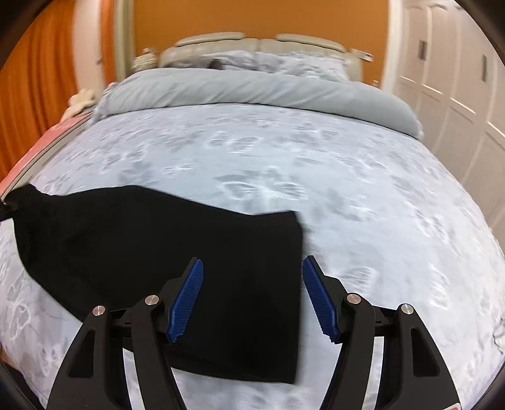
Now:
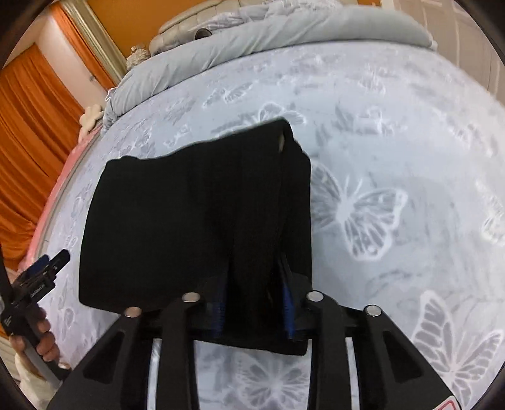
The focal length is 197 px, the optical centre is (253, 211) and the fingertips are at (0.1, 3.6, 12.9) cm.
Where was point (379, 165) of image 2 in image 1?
[358, 247]
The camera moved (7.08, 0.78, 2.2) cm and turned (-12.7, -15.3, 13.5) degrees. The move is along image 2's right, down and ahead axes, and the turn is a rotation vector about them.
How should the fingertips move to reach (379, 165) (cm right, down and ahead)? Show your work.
Same point in image 1: (358, 247)
Lens distortion: noticeable, but triangulation still works here
Without the rotation = (358, 247) rotated by (12.7, 15.3, -13.5) degrees = (440, 168)
Shift in x = 440 − 379 = 61 px
Pixels from centre = 440 − 253 = 187 px
Depth = (focal length × move right − pixels from centre × move ahead) / shift = (197 × 7.08 − 187 × 2.2) / 61 = (1394.76 − 411.4) / 61 = 983.36 / 61 = 16.1 cm
Right of the camera ≈ 12.4 cm
Down from the camera ≈ -4.5 cm
Offset = (right, down, depth) − fingertips = (12.4, -4.5, 16.1) − (0.1, 3.6, 12.9) = (12.3, -8.1, 3.2) cm
If I closed now, would that point be between the fingertips? no
